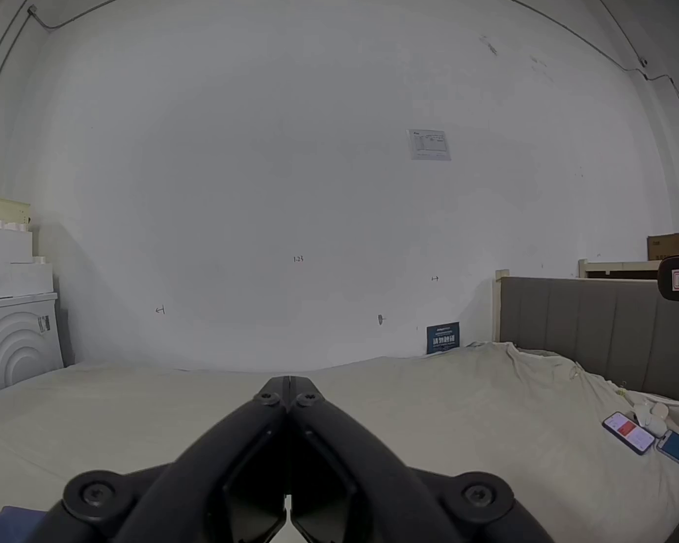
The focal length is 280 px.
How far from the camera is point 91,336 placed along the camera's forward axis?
99.7 centimetres

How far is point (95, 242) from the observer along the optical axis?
1000 millimetres

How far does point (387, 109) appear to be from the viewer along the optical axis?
1196mm

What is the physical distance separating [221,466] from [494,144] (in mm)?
1682

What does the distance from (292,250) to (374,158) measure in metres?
0.557

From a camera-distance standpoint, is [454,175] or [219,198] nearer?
[219,198]

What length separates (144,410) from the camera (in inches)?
24.27

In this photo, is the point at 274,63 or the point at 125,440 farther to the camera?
the point at 274,63

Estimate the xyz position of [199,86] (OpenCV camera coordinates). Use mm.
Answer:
(-668, -944, 1064)

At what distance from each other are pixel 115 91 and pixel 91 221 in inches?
31.15

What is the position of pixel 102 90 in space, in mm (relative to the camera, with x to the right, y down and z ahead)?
(-1336, -1078, 967)

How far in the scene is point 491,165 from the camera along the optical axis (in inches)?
50.36

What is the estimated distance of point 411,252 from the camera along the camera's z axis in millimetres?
1217

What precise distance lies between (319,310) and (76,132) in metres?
1.714

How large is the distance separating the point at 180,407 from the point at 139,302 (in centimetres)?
63.2

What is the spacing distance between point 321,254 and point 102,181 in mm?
1183

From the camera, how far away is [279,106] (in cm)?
112.4

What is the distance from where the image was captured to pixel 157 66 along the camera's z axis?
1.020 meters

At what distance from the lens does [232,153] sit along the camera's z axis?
1098 millimetres

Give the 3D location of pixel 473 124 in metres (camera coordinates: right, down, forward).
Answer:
(0.753, -0.762, 1.263)

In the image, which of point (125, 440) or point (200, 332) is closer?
point (125, 440)
